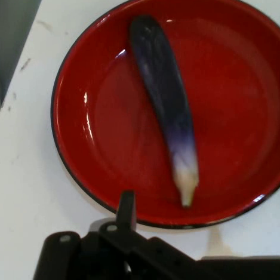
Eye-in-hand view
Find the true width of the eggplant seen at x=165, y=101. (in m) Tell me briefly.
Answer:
Probably around 0.032m.
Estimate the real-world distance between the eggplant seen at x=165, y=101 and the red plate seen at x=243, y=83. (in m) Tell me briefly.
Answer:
It comes to 0.090m.
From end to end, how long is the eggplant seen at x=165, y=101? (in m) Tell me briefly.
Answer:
Best guess, 0.180m.
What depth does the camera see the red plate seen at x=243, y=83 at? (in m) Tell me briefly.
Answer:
I'd say 0.372m.
